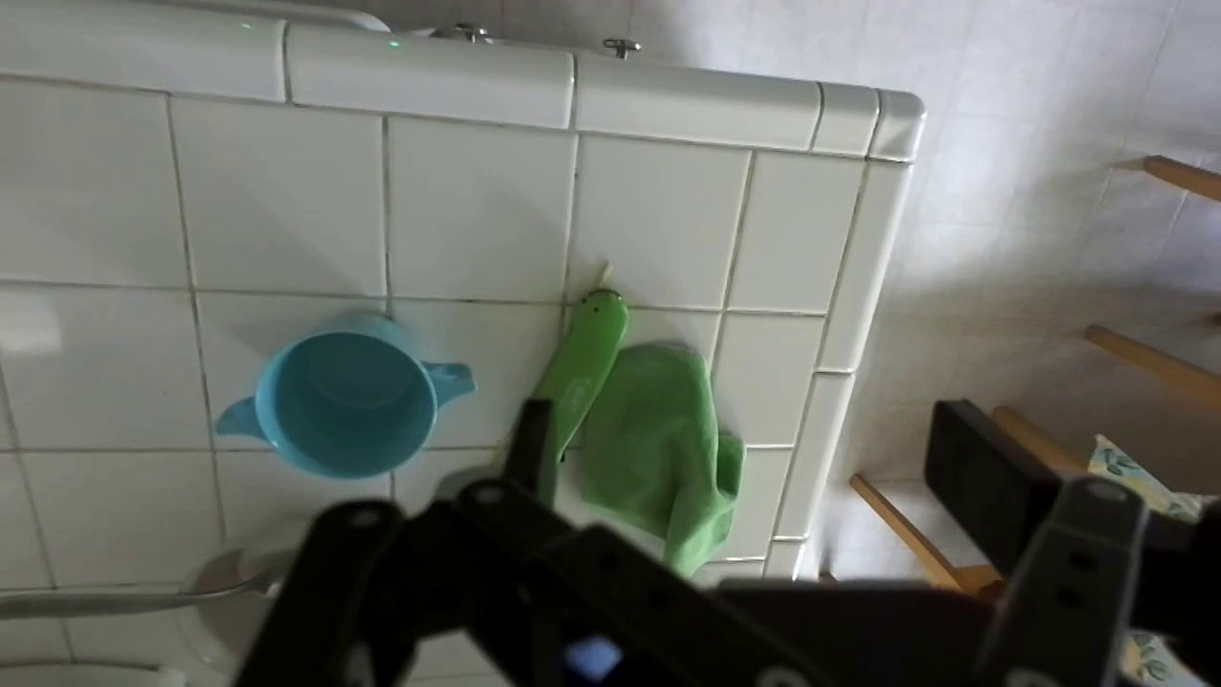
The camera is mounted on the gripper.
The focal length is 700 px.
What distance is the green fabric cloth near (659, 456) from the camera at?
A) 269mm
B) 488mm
B
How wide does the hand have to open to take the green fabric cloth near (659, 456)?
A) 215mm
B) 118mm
B
